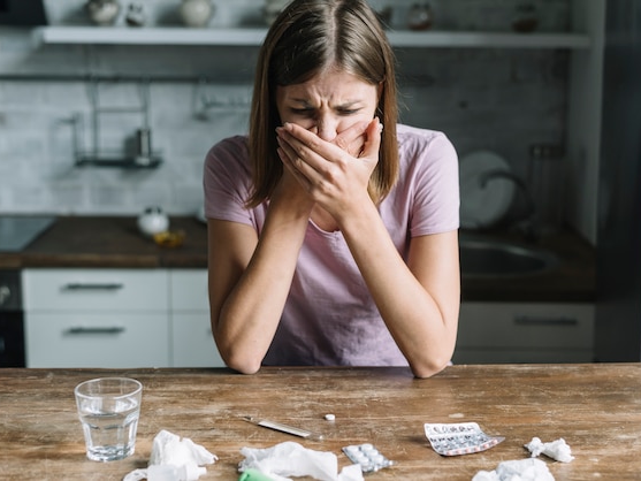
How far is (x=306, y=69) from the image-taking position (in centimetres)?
152

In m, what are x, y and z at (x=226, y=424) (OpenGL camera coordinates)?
(-0.13, -0.26, -1.30)

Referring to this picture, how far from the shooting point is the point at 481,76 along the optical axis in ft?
11.2

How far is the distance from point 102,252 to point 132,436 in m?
1.69

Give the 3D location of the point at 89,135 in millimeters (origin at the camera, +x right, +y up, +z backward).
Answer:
(-853, 388, -3442)

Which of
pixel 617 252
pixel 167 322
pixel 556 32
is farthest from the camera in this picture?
pixel 556 32

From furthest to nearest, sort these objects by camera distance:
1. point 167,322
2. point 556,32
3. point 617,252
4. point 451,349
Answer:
point 556,32, point 167,322, point 617,252, point 451,349

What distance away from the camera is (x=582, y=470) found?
1.15 m

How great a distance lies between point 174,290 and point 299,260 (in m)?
1.16

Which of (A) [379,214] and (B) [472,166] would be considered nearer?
(A) [379,214]

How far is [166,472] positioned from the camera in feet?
3.62

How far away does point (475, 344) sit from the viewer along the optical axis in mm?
2710

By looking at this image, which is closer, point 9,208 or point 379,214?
point 379,214

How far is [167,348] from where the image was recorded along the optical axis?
113 inches

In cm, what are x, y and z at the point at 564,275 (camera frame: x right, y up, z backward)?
(72, -10, -274)

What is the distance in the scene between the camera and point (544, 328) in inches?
106

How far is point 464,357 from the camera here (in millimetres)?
2722

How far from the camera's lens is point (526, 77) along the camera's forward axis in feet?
11.2

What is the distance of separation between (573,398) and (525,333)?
1.32 meters

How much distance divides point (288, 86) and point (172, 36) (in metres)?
1.70

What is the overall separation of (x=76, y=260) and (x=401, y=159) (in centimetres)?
141

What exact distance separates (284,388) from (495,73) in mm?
2246

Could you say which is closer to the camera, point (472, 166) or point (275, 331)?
point (275, 331)
